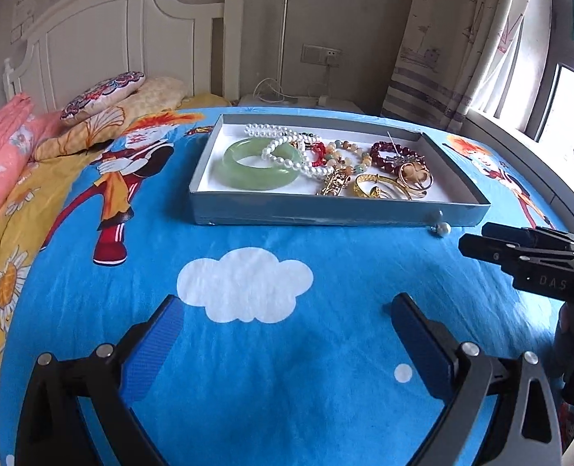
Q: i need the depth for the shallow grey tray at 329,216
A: The camera is 0.193 meters from the shallow grey tray at 329,216.
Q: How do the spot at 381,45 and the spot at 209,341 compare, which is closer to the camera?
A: Going with the spot at 209,341.
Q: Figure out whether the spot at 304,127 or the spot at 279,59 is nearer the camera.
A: The spot at 304,127 is nearer the lens.
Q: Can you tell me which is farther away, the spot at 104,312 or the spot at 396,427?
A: It would be the spot at 104,312.
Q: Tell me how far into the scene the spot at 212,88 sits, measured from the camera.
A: 0.942 meters or so.
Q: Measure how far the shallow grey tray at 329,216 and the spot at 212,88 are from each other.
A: ~1.038 meters
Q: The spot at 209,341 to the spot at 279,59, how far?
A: Somewhere around 1.045 meters.
